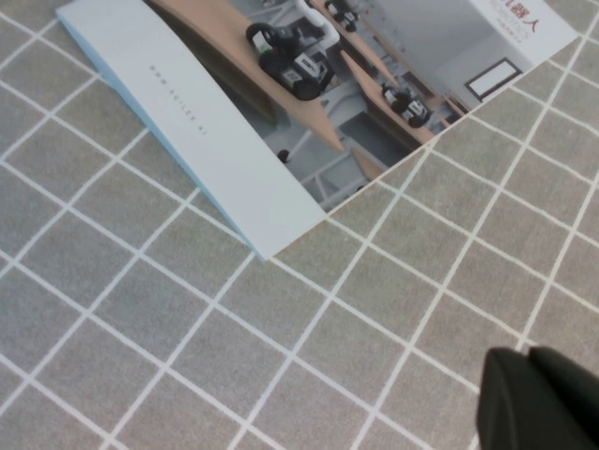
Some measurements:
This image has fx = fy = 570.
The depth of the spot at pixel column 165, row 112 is 33.1 cm.
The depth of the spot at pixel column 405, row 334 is 29.8 cm.
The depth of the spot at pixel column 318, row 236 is 31.5 cm.
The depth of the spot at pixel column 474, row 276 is 31.6 cm.
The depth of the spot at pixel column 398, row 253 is 31.7 cm.
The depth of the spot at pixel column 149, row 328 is 28.4 cm.
